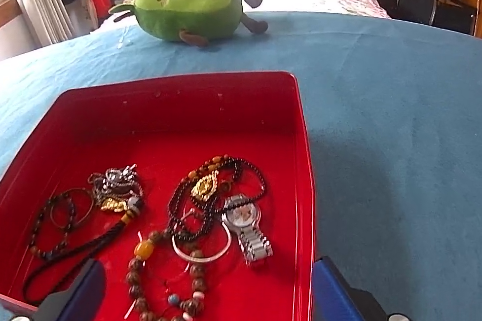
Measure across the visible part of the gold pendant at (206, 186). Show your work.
Physical size ≈ 2.9 cm
Edge pixels: (195, 198), (218, 173)
Size in the image = √((218 − 195)² + (198 − 173)²) = 34 px
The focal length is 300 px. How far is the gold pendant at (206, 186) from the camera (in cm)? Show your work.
Distance = focal length × physical size ÷ size in the image = 300 × 2.9 ÷ 34 = 25.6 cm
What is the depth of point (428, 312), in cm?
15.9
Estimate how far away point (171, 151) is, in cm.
30.6
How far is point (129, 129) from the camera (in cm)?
33.1
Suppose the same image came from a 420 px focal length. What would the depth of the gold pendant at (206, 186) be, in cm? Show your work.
Distance = focal length × physical size ÷ size in the image = 420 × 2.9 ÷ 34 = 35.8 cm
